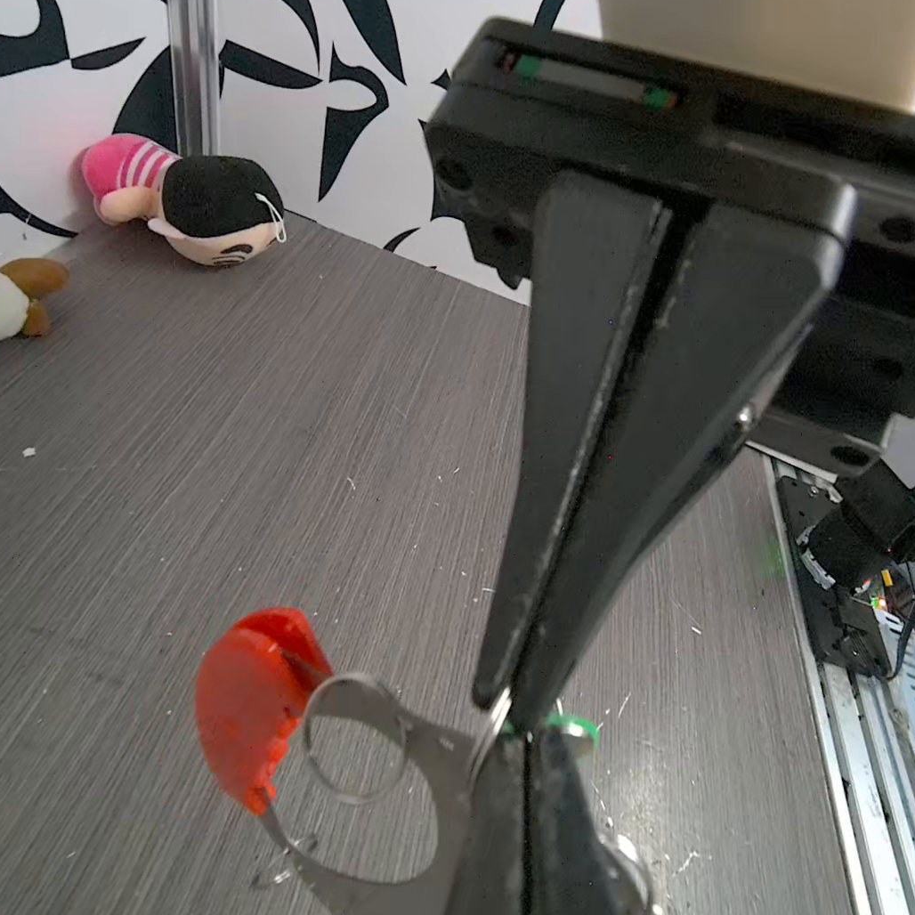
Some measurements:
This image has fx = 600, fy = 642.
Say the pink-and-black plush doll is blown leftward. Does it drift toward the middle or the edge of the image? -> The edge.
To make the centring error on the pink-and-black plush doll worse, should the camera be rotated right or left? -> Right.
